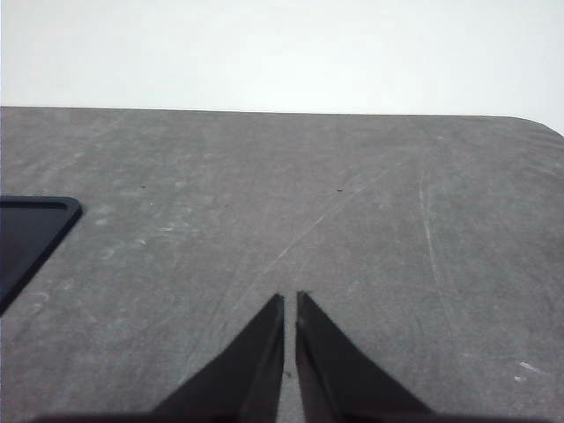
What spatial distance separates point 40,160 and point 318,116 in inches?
16.92

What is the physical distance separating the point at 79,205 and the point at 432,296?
0.34 metres

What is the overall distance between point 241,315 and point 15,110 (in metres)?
0.63

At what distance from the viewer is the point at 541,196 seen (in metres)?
0.47

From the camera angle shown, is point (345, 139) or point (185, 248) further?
point (345, 139)

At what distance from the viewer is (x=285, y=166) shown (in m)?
0.52

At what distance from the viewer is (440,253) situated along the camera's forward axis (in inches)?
14.41

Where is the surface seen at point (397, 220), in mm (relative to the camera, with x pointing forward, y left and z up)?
(413, -112, -11)

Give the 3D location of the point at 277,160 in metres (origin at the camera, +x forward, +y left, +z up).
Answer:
(0.534, 0.017, 0.067)

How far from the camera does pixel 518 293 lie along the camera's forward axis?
0.32 meters

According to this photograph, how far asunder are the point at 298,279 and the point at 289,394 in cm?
10.3

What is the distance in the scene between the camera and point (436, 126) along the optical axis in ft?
2.21

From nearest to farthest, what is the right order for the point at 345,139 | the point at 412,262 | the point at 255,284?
the point at 255,284
the point at 412,262
the point at 345,139

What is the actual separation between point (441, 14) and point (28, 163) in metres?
0.64

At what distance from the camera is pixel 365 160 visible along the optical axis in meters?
0.54

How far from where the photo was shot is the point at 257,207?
427 millimetres

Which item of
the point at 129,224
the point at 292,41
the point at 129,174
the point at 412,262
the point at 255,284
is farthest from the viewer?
the point at 292,41

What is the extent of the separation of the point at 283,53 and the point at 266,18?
5.8 centimetres

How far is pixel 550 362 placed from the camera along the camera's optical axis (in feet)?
0.87

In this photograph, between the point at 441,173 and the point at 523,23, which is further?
the point at 523,23

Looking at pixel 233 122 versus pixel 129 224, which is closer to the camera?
pixel 129 224

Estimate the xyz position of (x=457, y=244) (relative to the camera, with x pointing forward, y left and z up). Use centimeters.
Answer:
(37.9, -16.0, -3.2)

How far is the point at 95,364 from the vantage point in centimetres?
25.5
